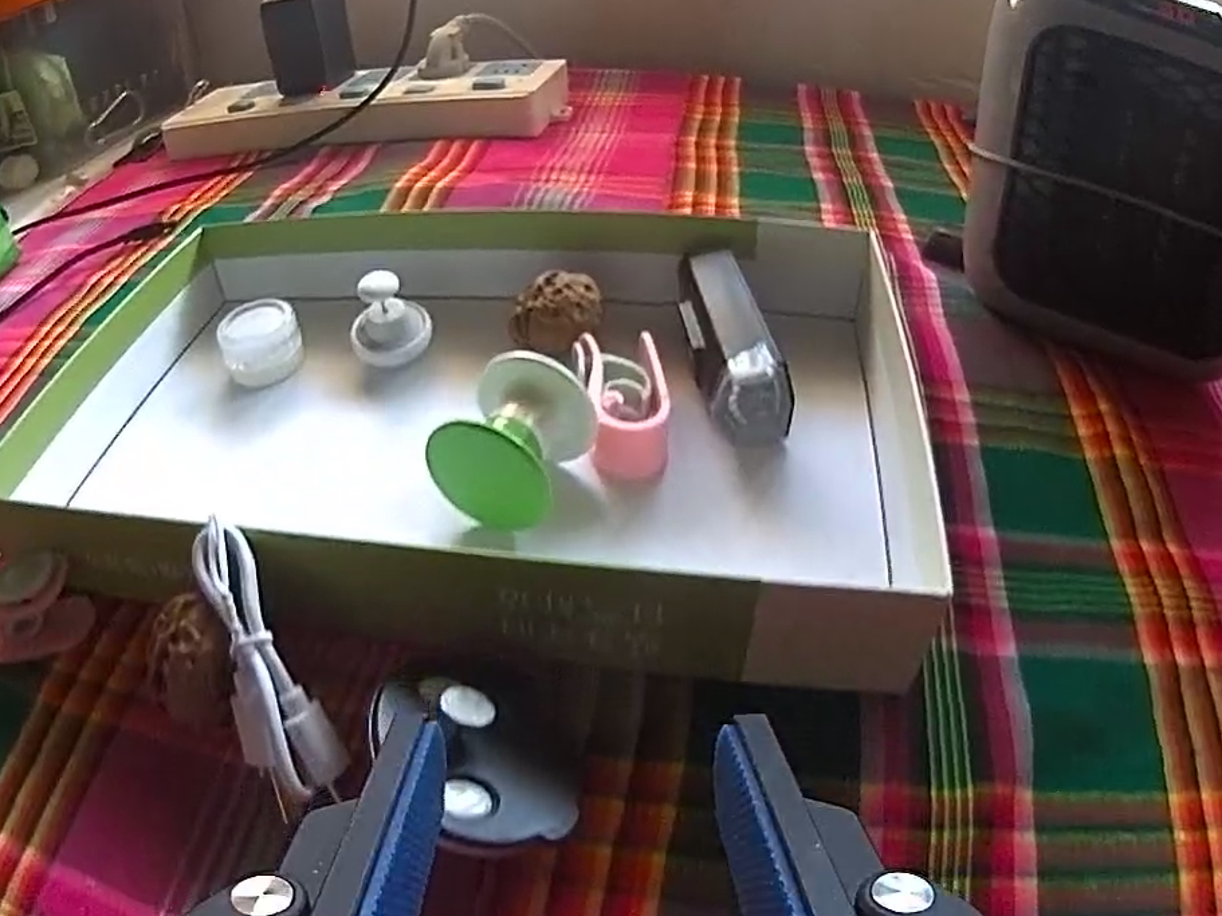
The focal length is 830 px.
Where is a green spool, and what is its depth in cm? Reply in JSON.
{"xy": [505, 449], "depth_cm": 18.3}
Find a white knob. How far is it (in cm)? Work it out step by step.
Location: (392, 319)
Opposite edges: (391, 272), (391, 369)
Size in the image = 369 - 272 = 97 px
Actual size: about 3.0 cm
Distance from the camera = focal length * actual size / size in the image = 830 * 3.0 / 97 = 25.7 cm
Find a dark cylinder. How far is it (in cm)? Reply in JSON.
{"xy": [731, 360], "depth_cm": 20.5}
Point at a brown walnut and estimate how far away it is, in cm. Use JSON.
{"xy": [181, 651], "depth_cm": 15.0}
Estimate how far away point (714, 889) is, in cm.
14.1
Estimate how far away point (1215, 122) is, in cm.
16.7
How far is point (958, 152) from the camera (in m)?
0.383
